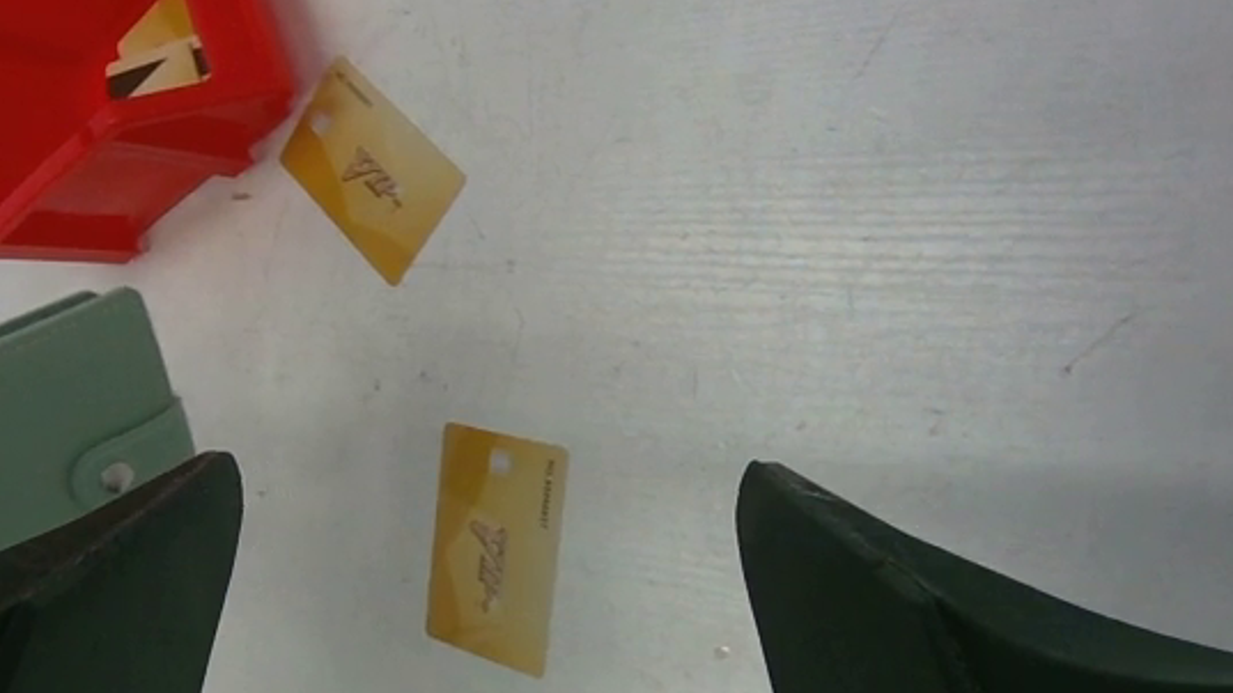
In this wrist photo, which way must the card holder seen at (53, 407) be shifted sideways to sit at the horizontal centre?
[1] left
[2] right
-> [2] right
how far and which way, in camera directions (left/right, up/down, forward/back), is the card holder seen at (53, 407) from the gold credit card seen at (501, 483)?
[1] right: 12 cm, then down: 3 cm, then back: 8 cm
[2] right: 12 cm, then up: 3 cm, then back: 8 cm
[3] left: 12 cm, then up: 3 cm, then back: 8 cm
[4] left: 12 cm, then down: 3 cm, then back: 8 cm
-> [3] left: 12 cm, then up: 3 cm, then back: 8 cm
